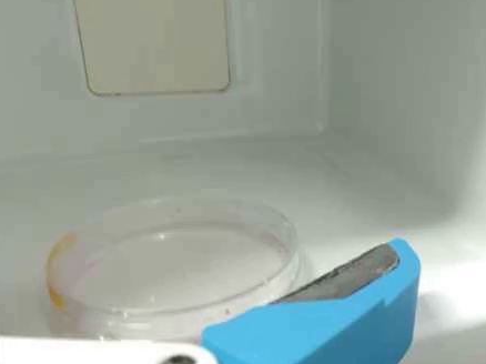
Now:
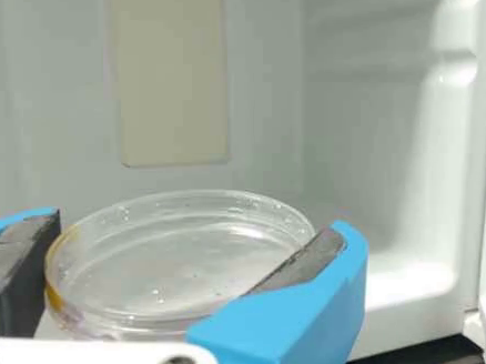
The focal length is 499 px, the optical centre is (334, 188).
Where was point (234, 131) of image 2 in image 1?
[236, 50]
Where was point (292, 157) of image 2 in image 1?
[312, 87]
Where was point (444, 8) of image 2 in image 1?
out of view
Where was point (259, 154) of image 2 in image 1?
[268, 83]
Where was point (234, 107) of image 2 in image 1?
[236, 16]
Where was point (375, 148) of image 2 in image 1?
[434, 75]
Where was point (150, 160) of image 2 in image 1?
[125, 86]
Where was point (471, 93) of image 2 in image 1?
out of view
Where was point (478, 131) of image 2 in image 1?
out of view
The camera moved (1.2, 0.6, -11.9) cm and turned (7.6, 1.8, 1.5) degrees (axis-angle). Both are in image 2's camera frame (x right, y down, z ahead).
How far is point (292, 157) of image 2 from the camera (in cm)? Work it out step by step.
In image 1: (312, 87)
Lens distortion: small
Without the rotation = (312, 87) rotated by (-7.6, -1.8, -1.5) degrees = (295, 155)
Parallax in x = 295 − 292 = 3 px, too small to triangulate
Estimated depth ≈ 54.6 cm
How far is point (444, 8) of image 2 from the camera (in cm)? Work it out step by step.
In image 1: out of view, so can't triangulate
Estimated depth ≈ 31.2 cm
